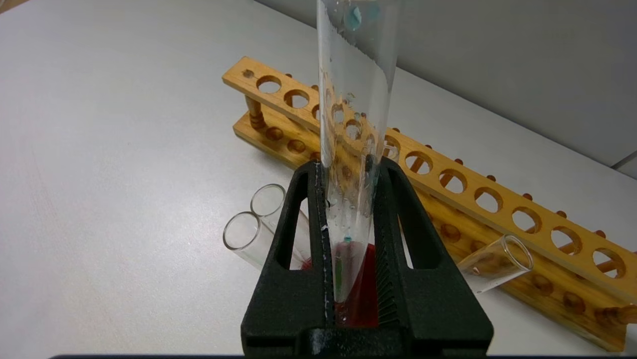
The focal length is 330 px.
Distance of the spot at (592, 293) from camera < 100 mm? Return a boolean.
False
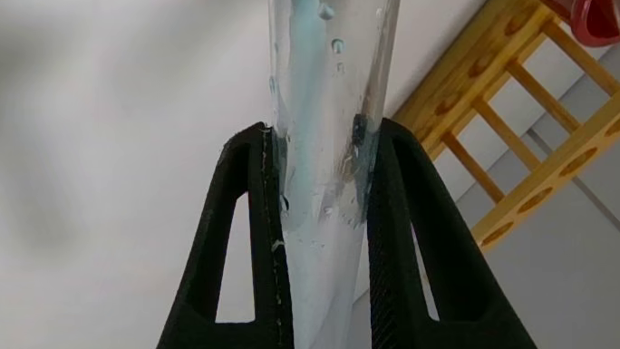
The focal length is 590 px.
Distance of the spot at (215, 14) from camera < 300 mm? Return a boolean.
True
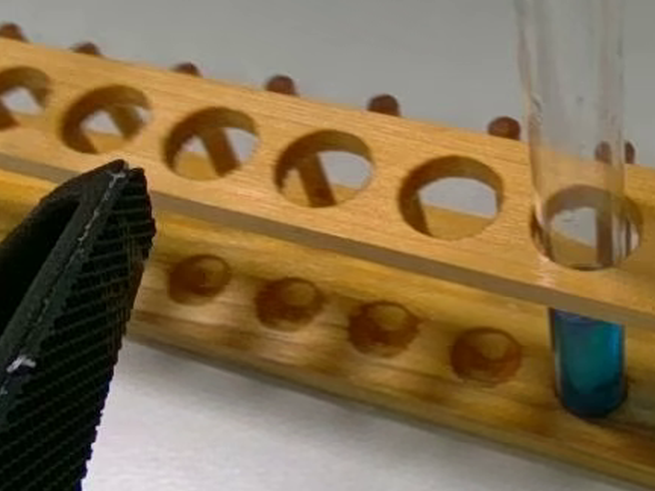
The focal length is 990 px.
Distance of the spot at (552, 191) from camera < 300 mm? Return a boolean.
True
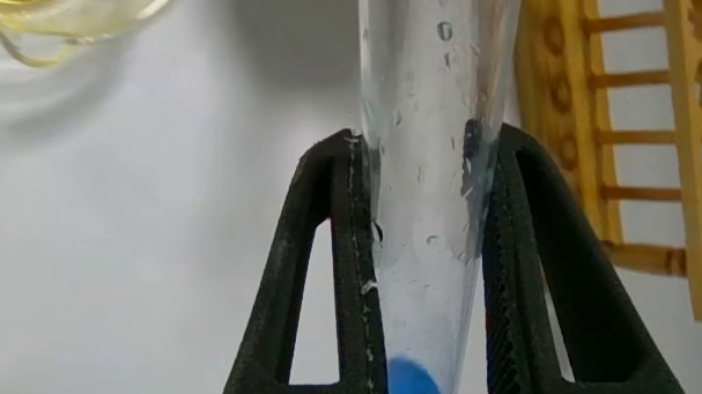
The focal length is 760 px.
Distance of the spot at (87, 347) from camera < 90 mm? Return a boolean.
False
